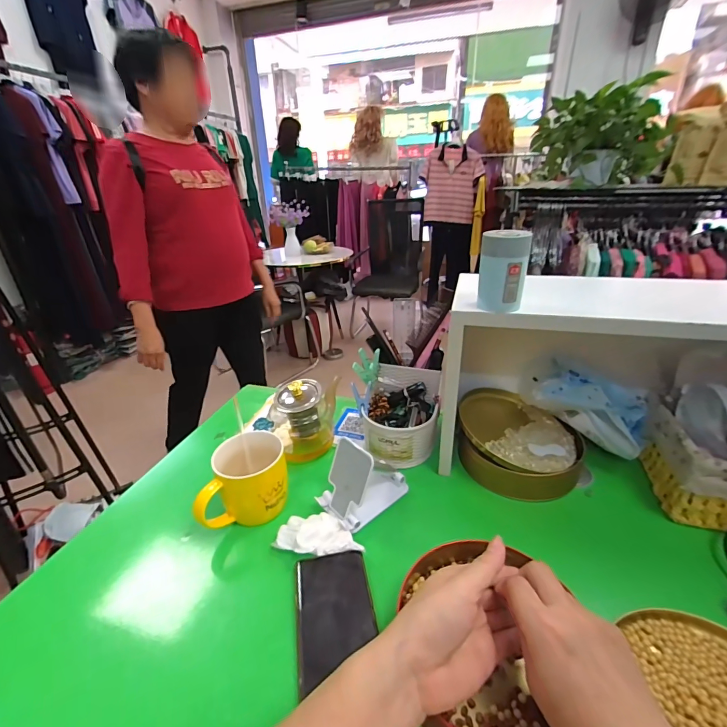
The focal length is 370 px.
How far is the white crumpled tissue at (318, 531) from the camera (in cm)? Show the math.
Edges: (273, 544), (352, 537)
True size: about 9.5 cm
Size in pixels = sqrt((352 - 273)^2 + (544 - 537)^2) = 79 px
Depth = focal length * true size / size in pixels = 370 * 9.5 / 79 = 44.5 cm
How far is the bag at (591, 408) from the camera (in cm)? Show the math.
Edges: (522, 375), (644, 429)
True size: about 19.2 cm
Size in pixels = sqrt((644 - 522)^2 + (429 - 375)^2) = 133 px
Depth = focal length * true size / size in pixels = 370 * 19.2 / 133 = 53.4 cm
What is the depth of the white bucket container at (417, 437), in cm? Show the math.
Edges: (401, 366), (401, 469)
True size: about 16.1 cm
Size in pixels = 469 - 366 = 103 px
Depth = focal length * true size / size in pixels = 370 * 16.1 / 103 = 57.8 cm
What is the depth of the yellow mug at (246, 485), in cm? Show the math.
Edges: (245, 431), (245, 526)
True size: about 12.1 cm
Size in pixels = 526 - 431 = 95 px
Depth = focal length * true size / size in pixels = 370 * 12.1 / 95 = 47.1 cm
